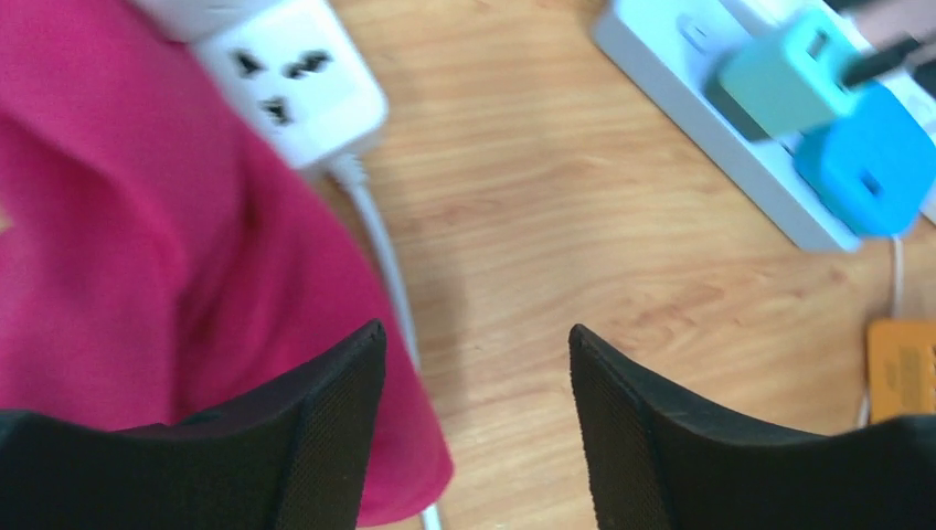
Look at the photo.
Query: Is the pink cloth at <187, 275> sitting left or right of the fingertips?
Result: left
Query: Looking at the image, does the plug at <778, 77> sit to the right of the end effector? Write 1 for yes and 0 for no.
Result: 1
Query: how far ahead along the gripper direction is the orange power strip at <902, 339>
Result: 5.7 cm
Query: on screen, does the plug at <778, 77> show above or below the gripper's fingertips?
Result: above
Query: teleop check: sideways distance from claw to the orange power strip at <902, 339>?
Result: 23.0 cm to the right
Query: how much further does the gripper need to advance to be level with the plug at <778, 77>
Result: 9.6 cm
